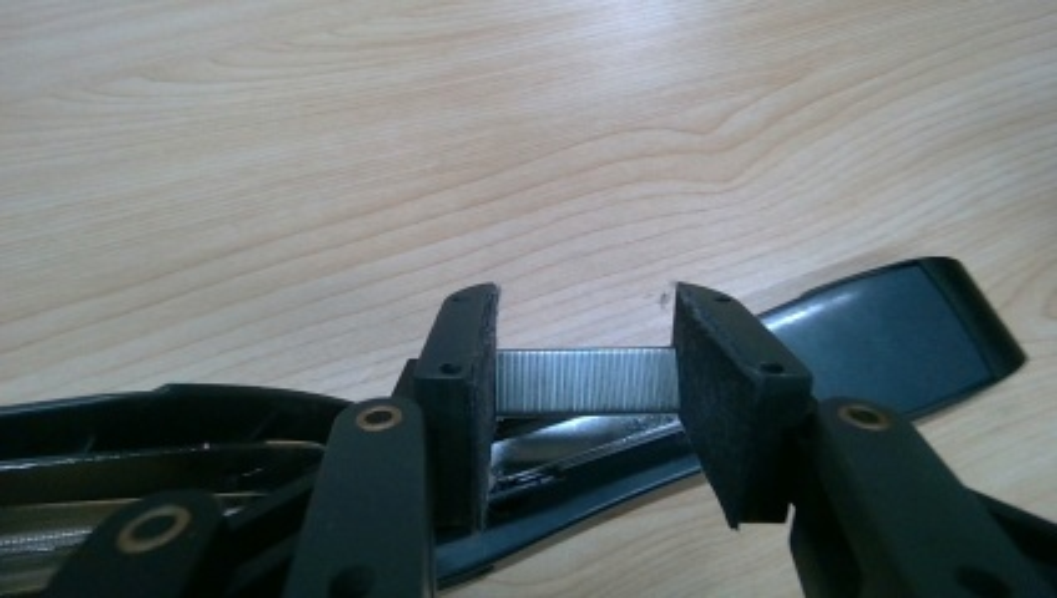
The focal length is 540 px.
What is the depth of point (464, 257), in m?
0.203
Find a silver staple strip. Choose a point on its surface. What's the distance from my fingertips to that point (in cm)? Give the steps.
Where the fingertips would meet: at (575, 334), depth ≈ 11.4 cm
Silver staple strip: at (552, 379), depth ≈ 9.5 cm
Forward = object depth - fingertip depth = 9.5 - 11.4 = -1.9 cm
Right of the fingertips ≈ -0.6 cm
Down from the fingertips ≈ 0.7 cm
Total distance = √(forward² + right² + down²) = √((-1.9)² + (-0.6)² + 0.7²) = 2.1 cm
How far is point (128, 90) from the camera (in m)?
0.233
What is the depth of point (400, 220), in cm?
20.9
